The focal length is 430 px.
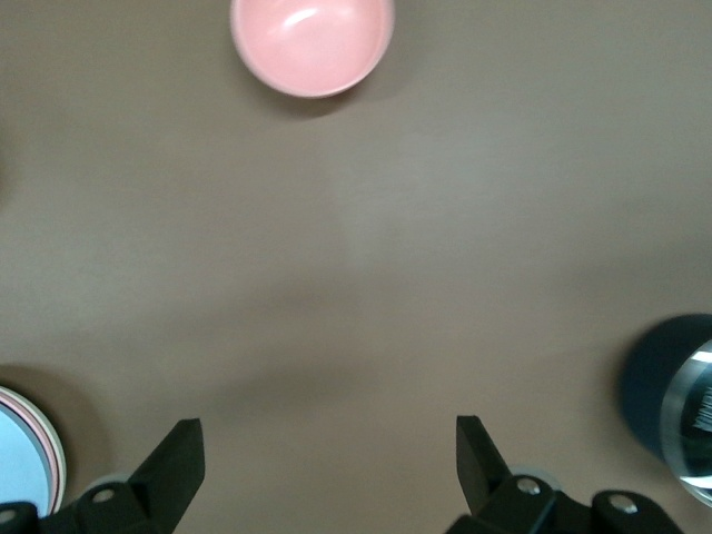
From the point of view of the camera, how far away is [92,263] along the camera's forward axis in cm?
43.5

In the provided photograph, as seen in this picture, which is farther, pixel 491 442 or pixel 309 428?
pixel 309 428

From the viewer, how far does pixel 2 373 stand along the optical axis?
442 mm

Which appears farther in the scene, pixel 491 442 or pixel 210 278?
pixel 210 278

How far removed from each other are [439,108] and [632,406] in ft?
1.133

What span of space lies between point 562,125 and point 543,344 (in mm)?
220

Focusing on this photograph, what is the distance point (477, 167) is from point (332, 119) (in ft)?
0.497

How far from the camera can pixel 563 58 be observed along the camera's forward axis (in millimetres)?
416

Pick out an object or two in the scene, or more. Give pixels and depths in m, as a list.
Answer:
- dark pot [672, 403]: 0.359 m
- blue plate [20, 460]: 0.421 m

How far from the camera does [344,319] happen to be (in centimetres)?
43.7

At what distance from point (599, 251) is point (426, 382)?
0.218m

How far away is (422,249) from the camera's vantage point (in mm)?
432

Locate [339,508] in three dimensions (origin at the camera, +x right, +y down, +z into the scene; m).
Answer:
(-0.020, 0.255, 0.453)

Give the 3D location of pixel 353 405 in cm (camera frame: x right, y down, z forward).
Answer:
(-0.6, 14.1, 44.4)

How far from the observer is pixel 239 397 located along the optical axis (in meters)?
0.445

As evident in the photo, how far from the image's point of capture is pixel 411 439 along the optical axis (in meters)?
0.446

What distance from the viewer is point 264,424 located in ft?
1.465
